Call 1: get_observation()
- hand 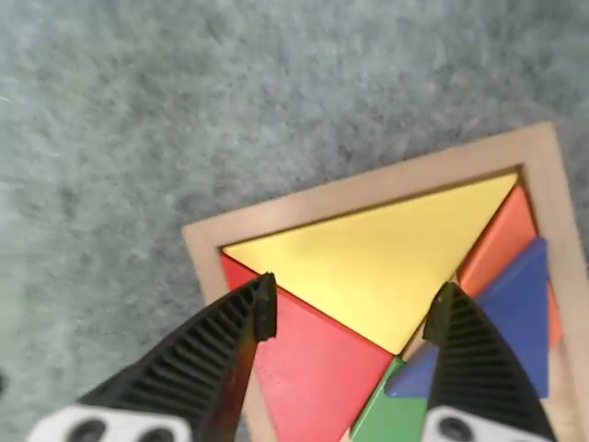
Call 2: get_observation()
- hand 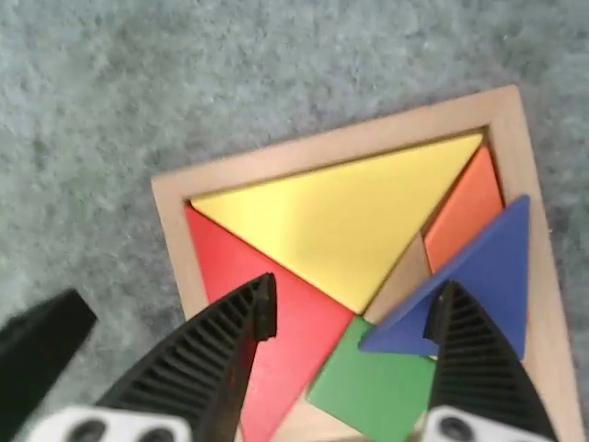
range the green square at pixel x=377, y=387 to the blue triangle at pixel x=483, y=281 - 50 millimetres
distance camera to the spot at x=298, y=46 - 142 millimetres
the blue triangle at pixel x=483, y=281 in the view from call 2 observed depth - 124 millimetres
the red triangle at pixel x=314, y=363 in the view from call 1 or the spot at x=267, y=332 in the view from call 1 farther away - the red triangle at pixel x=314, y=363 in the view from call 1
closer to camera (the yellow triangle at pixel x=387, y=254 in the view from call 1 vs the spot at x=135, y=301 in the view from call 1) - the yellow triangle at pixel x=387, y=254 in the view from call 1
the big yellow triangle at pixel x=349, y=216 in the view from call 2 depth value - 135 millimetres
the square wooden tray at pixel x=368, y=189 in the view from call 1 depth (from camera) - 132 millimetres
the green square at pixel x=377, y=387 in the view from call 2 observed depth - 139 millimetres
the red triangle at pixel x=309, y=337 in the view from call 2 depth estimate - 141 millimetres
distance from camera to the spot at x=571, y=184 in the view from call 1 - 130 millimetres
